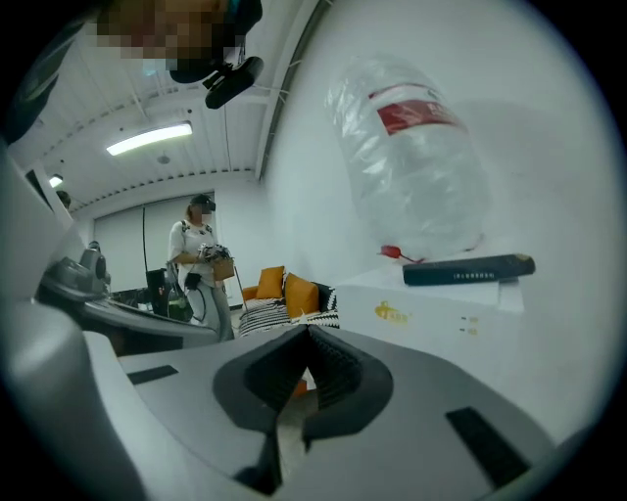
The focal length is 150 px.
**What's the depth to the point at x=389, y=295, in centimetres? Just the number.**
18.6

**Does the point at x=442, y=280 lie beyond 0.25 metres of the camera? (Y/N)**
N

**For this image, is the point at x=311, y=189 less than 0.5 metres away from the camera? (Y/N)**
N

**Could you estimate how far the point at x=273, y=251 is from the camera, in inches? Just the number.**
110.5

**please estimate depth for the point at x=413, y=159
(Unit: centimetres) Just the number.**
15.8

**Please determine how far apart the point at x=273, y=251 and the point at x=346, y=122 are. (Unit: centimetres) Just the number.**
271.1

